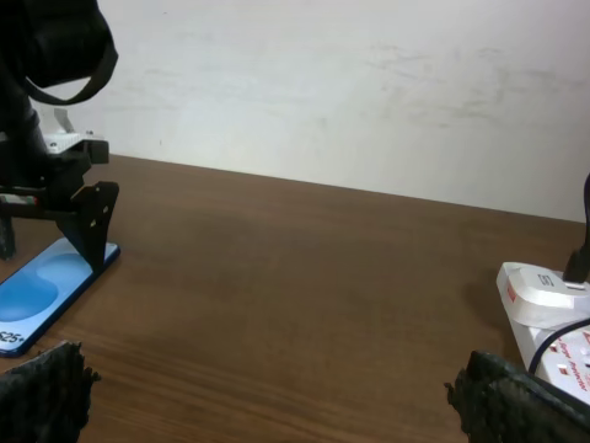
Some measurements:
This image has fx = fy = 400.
Query: Please report how much more distance separates the camera from the surface at (140, 163) than from the surface at (552, 117).
Result: 13.0 cm
Query: Does the surface at (564, 378) appear deeper in the image than the surface at (487, 357)? (yes/no)
Result: yes
Query: Judging from the image, how far is the surface at (111, 236) from the surface at (552, 117)?
Result: 57.6 cm
Query: How far is the surface at (352, 309) from me, looking through this camera?
Result: 37.7 cm
Query: Say the depth of the surface at (291, 371).
Result: 30.8 cm
Query: Between the surface at (564, 378) and the surface at (487, 357), what's the distance?
Result: 26.5 cm
